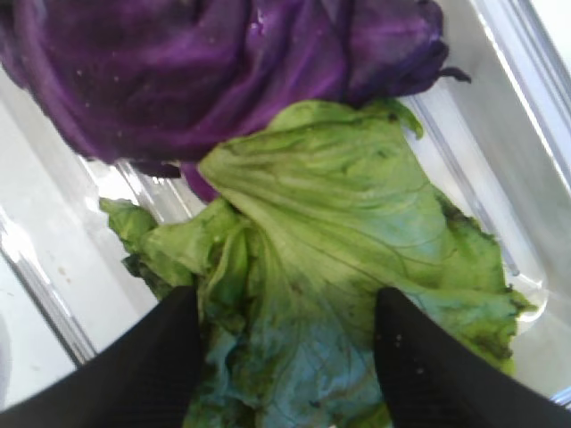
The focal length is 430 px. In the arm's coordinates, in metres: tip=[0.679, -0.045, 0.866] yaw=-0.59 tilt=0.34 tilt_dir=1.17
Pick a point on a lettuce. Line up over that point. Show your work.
Lettuce: pixel (339, 267)
Spot straight below the gripper: (287, 321)
Error right in the image ≈ 0.014 m
Error up in the image ≈ 0.015 m
Image right, in the arm's axes = (cos(yaw), sin(yaw)) = (cos(-0.59), sin(-0.59)) = (0.831, -0.556)
Image up, in the arm's axes = (-sin(yaw), cos(yaw)) = (0.556, 0.831)
Move = error right × image right + error up × image up = 0.014 × (0.831, -0.556) + 0.015 × (0.556, 0.831) = (0.020, 0.005) m
New position = tip + move = (0.679, -0.045) + (0.020, 0.005) = (0.699, -0.040) m
Length of the move = √(0.020² + 0.005²) = 0.021 m
Lined up already (within 0.02 m)? 0.021 ≥ 0.02, so no
